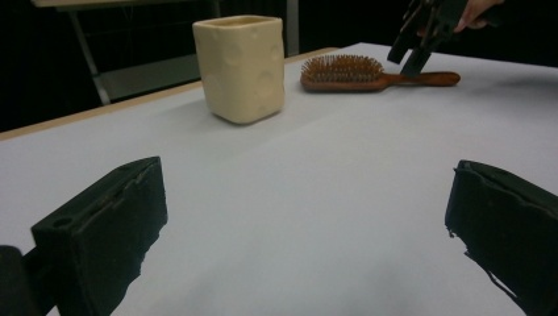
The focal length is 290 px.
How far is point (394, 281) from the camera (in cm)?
16.3
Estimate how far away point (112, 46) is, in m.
1.490
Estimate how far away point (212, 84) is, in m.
0.332
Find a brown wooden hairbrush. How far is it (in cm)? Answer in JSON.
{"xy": [333, 73], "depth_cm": 42.3}
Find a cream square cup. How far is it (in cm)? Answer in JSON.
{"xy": [238, 41], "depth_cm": 28.7}
